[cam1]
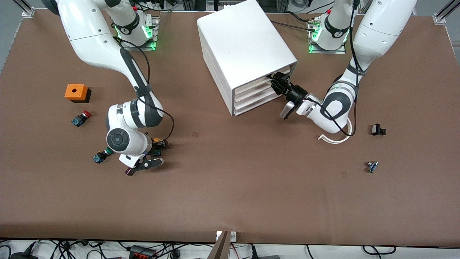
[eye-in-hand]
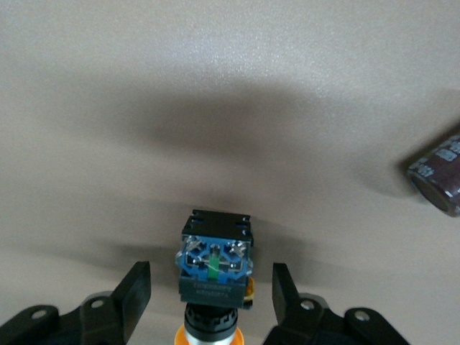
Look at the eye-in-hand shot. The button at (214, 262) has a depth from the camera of 13.3 centimeters.
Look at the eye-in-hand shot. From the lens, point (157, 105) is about 13.7 centimeters away.
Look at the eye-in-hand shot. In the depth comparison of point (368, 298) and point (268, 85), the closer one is point (268, 85).
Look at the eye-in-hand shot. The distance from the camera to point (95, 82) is 13.5 centimeters.
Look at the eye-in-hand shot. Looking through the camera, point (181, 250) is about 13.5 centimeters away.
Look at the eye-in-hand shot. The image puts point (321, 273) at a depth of 16.1 centimeters.
